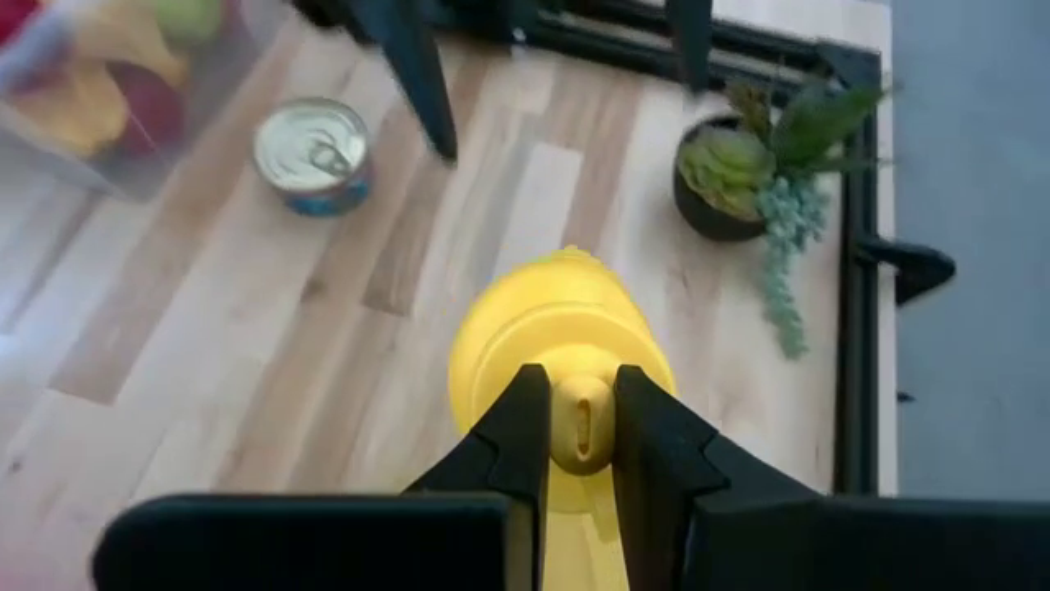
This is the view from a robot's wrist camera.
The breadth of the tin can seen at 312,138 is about eight centimetres.
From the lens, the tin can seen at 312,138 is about forty centimetres away.
